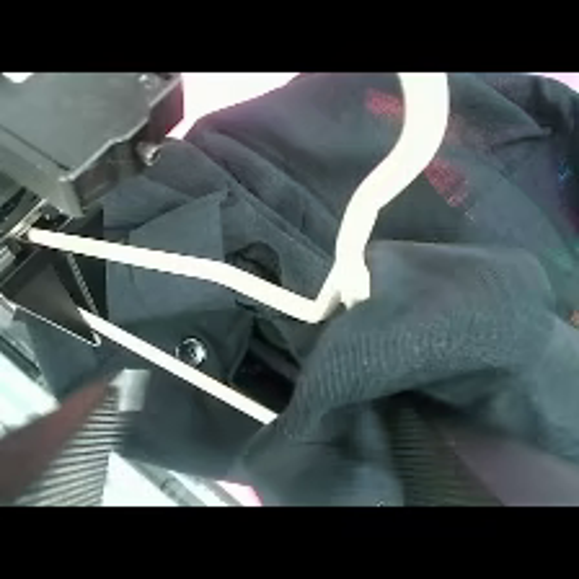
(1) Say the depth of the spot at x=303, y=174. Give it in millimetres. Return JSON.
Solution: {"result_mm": 459}
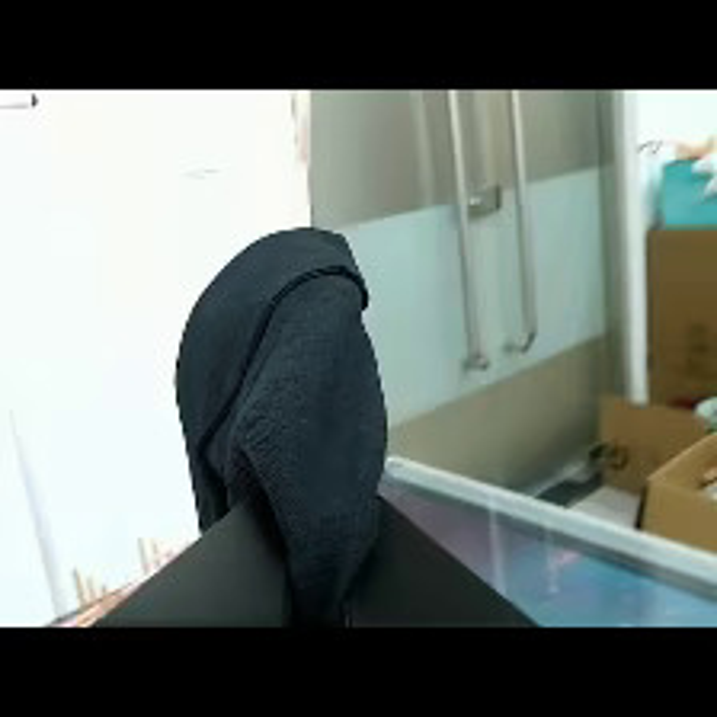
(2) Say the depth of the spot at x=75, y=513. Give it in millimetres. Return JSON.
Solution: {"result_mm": 1219}
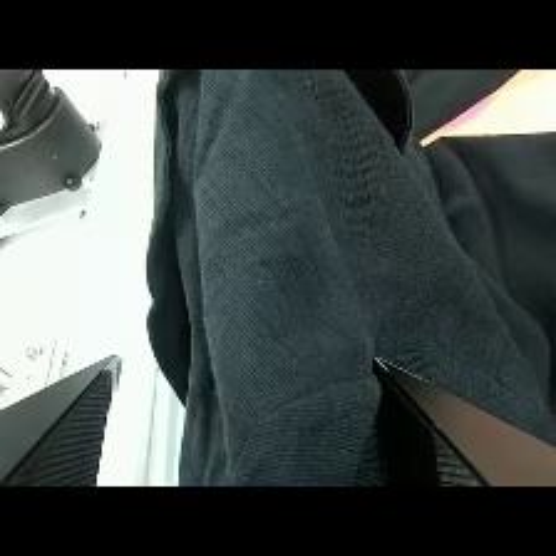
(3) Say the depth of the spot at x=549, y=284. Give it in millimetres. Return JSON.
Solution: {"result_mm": 377}
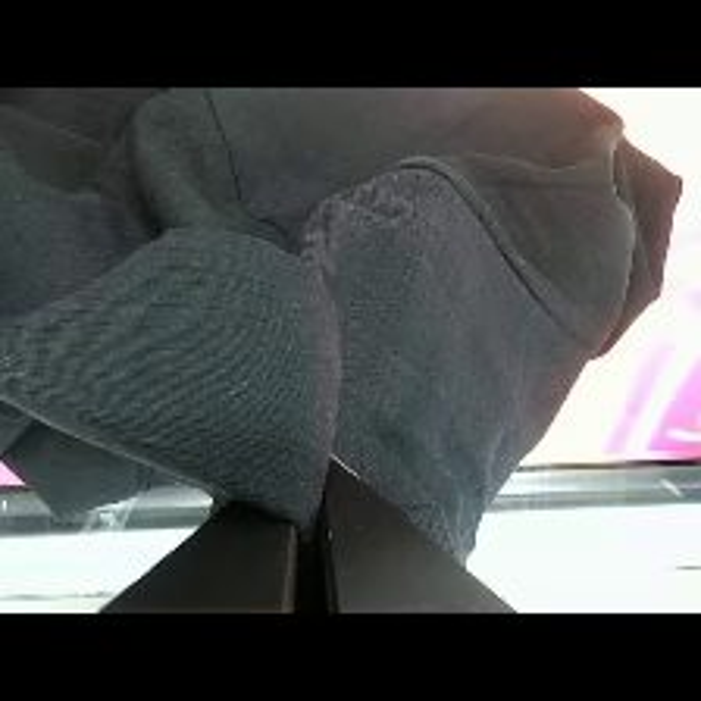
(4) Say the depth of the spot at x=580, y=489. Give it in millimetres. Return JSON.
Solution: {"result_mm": 403}
